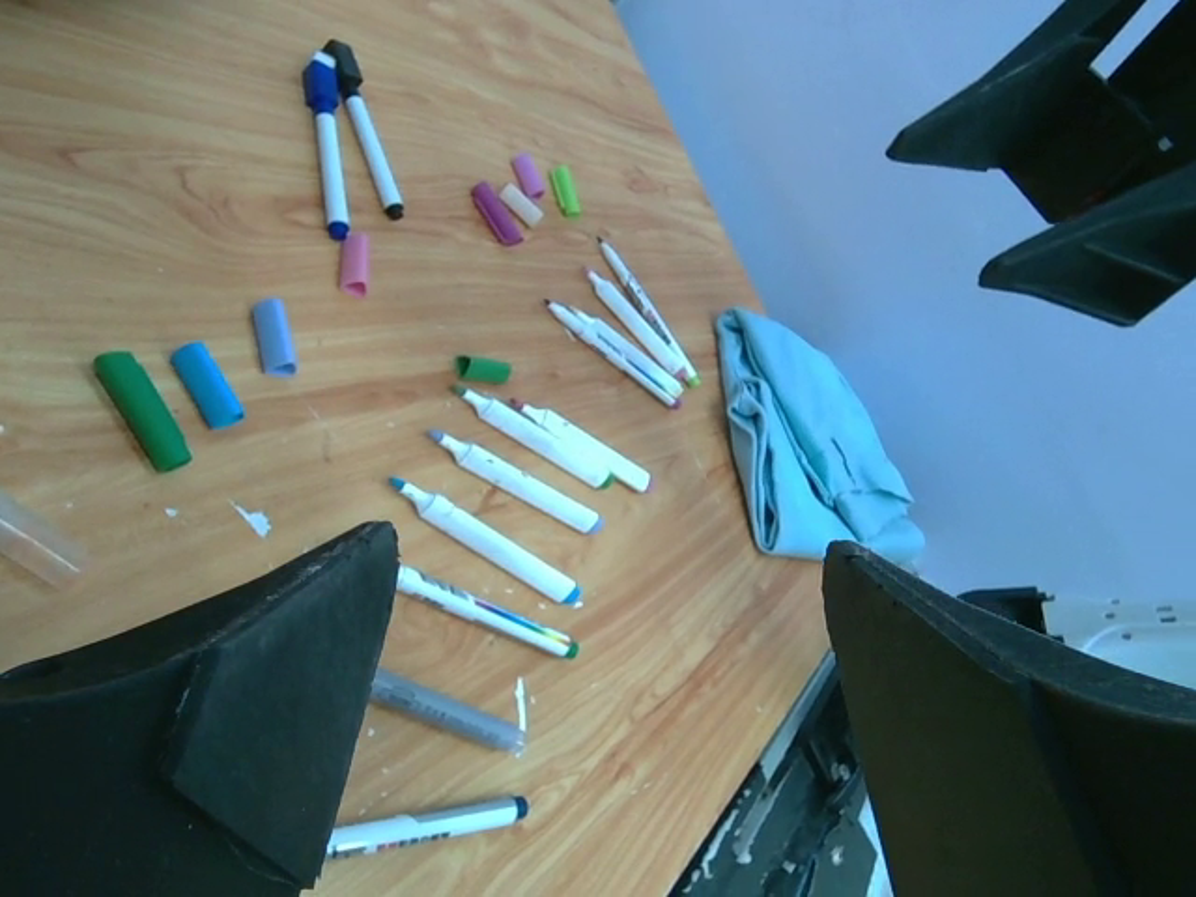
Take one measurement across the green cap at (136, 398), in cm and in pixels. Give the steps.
True size: about 4.2 cm
Endpoints: (108, 353), (179, 465)
Size in the image = sqrt((179 - 108)^2 + (465 - 353)^2) = 133 px
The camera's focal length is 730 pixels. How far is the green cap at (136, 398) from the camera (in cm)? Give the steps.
Depth = focal length * true size / size in the image = 730 * 4.2 / 133 = 23.1 cm
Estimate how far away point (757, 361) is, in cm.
64.4
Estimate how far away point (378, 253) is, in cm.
36.5
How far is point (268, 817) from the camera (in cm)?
9.6
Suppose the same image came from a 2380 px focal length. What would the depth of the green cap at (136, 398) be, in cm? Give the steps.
Depth = focal length * true size / size in the image = 2380 * 4.2 / 133 = 75.2 cm
